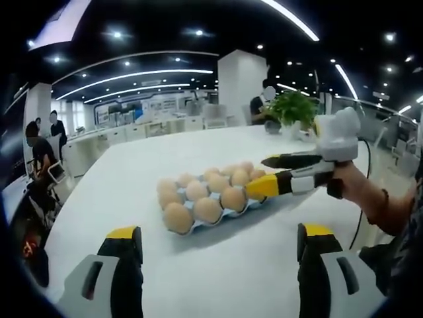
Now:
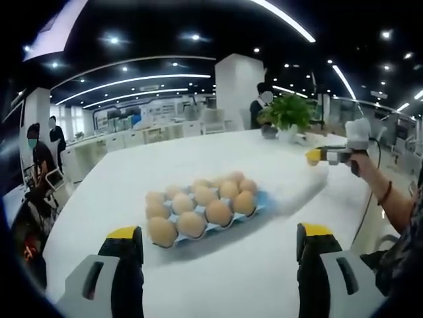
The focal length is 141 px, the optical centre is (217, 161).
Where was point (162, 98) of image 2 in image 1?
[163, 93]
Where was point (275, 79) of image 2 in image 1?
[277, 77]
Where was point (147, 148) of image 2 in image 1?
[150, 141]
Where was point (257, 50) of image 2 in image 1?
[260, 46]
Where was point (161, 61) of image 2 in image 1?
[164, 57]
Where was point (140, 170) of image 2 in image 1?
[146, 162]
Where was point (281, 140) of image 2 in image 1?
[285, 136]
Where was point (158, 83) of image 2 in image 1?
[160, 78]
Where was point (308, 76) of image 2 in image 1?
[310, 74]
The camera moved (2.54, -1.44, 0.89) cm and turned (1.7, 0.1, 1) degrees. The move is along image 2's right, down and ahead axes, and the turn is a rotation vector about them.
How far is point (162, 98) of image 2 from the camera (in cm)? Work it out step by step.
Match in image 1: (163, 93)
Lens distortion: too large to triangulate
Estimated depth: about 475.5 cm
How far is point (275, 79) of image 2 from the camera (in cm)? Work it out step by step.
Match in image 1: (277, 77)
Lens distortion: too large to triangulate
Estimated depth: about 400.0 cm
